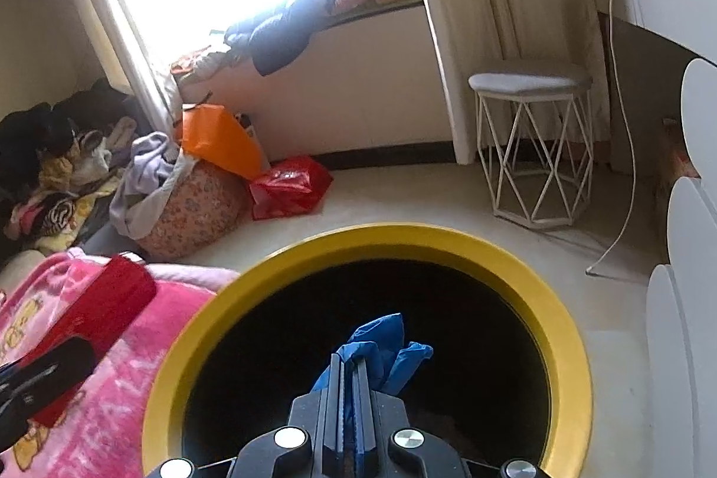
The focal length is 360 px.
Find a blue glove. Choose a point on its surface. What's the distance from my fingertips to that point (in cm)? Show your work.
Where the fingertips would meet: pixel (350, 376), depth ≈ 12.9 cm
Blue glove: pixel (377, 343), depth ≈ 14.1 cm
Forward = object depth − fingertip depth = 14.1 − 12.9 = 1.2 cm
Right of the fingertips ≈ 1.1 cm
Down from the fingertips ≈ -1.0 cm
Distance = √(forward² + right² + down²) = √(1.2² + 1.1² + (-1.0)²) = 1.9 cm
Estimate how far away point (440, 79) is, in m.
1.12
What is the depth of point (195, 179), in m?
1.35
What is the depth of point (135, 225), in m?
1.35
